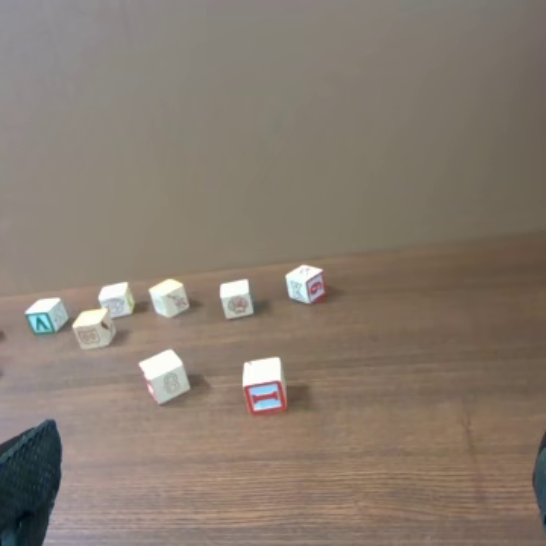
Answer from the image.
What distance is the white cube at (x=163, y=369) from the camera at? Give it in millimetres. It's 410 mm away.
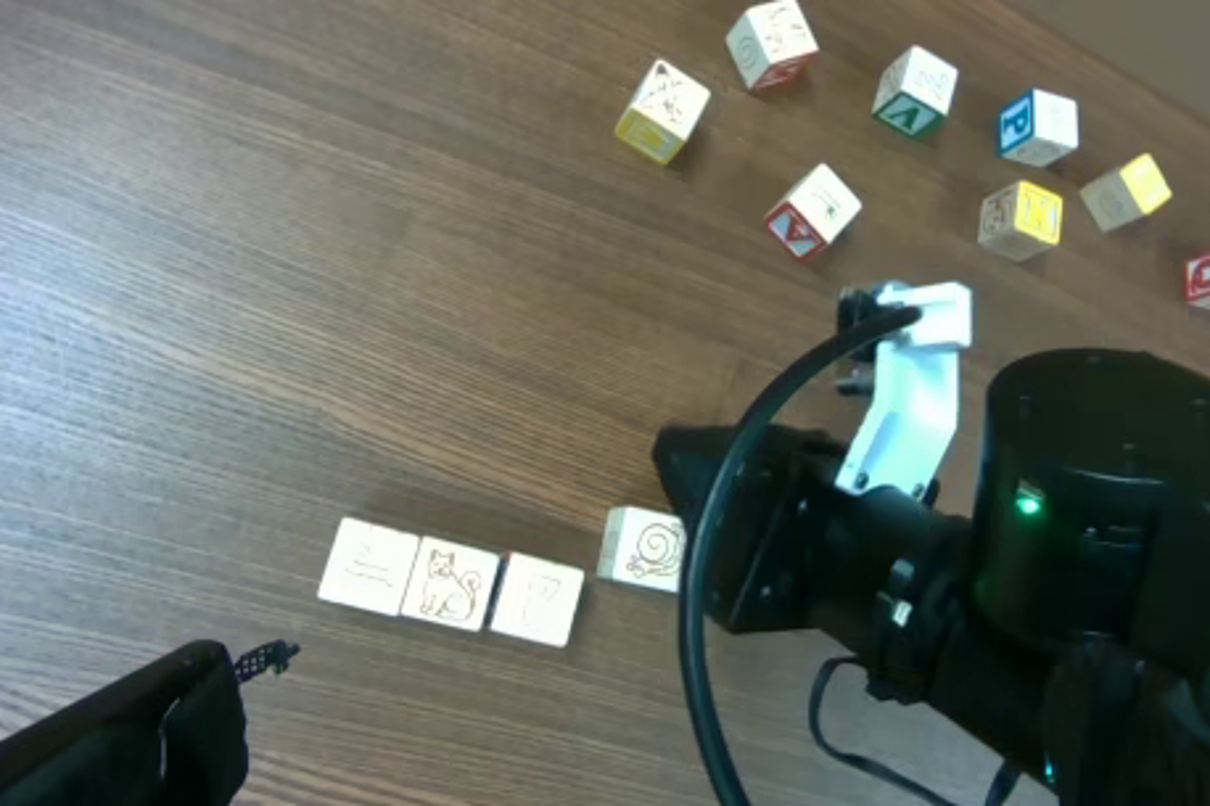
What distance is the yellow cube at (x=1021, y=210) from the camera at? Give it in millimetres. It's 452 mm away.
